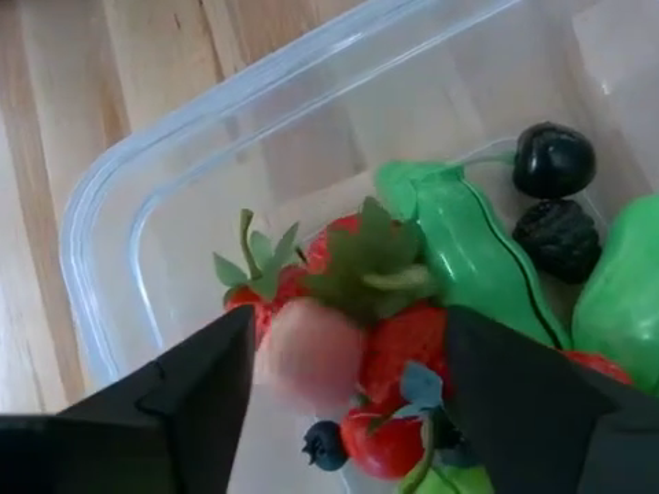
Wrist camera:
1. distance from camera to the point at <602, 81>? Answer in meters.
0.161
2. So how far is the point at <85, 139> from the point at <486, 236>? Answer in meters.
0.172
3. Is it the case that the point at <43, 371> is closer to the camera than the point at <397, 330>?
No
